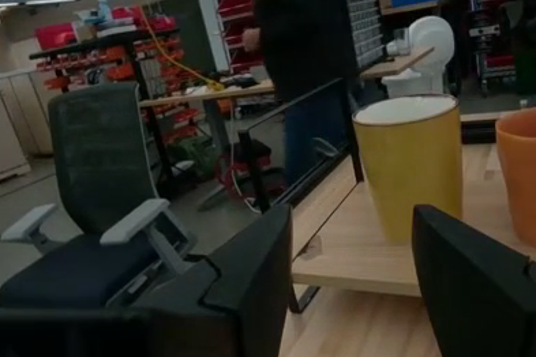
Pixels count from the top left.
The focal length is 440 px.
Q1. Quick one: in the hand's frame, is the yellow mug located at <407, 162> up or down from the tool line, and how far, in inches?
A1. Down by 2.9 inches.

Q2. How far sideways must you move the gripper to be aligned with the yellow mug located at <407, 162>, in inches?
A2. Right by 2.3 inches.

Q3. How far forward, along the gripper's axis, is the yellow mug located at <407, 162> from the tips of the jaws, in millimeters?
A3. 237 millimeters.

